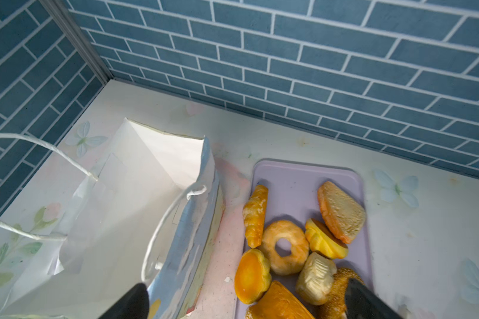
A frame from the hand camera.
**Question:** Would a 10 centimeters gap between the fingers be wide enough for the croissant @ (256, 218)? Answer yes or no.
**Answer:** yes

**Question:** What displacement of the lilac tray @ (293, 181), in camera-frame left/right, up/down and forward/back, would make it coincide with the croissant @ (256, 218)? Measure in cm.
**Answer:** 10.0 to the left, 6.6 down and 10.7 back

